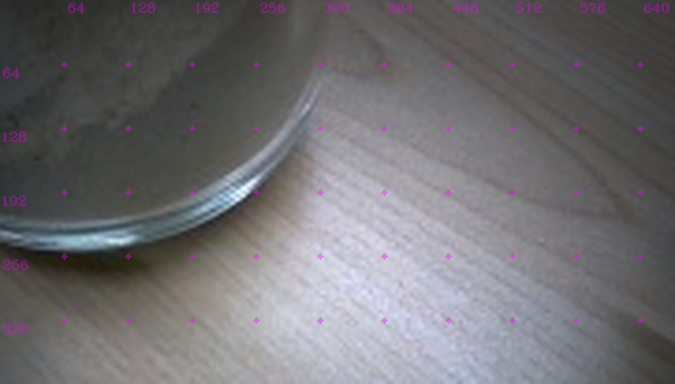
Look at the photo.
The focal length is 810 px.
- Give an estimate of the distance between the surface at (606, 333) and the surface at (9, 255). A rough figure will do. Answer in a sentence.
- The vector from the surface at (606, 333) to the surface at (9, 255) has a length of 101 millimetres.
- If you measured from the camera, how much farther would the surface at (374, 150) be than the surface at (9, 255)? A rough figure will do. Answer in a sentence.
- The surface at (374, 150) is more remote from the camera than the surface at (9, 255) by 21 millimetres.
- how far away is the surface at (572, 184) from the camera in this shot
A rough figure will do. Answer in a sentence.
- The surface at (572, 184) is at a depth of 156 millimetres.
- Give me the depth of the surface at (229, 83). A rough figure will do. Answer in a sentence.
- The photo places the surface at (229, 83) at a depth of 116 millimetres.
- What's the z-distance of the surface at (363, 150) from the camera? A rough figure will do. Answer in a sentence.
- The camera sees the surface at (363, 150) at a depth of 156 millimetres.
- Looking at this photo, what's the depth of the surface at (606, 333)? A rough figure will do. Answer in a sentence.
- Measured from the camera, the surface at (606, 333) is 140 millimetres away.
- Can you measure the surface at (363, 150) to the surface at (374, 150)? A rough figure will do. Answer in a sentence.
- A string stretched from the surface at (363, 150) to the surface at (374, 150) would measure 2 millimetres.
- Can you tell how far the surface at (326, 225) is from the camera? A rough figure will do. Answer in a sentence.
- The distance from the camera to the surface at (326, 225) comes out to 146 millimetres.
